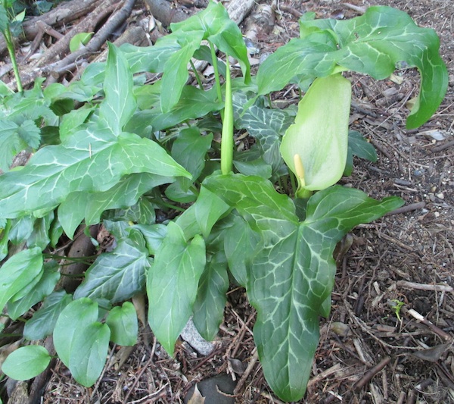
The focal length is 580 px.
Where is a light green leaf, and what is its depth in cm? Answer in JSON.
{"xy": [293, 268], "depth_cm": 71.4}
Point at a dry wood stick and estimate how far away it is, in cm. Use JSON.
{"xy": [371, 373], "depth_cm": 78.8}
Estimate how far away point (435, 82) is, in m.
0.689
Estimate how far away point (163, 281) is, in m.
0.754
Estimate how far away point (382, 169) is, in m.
0.997
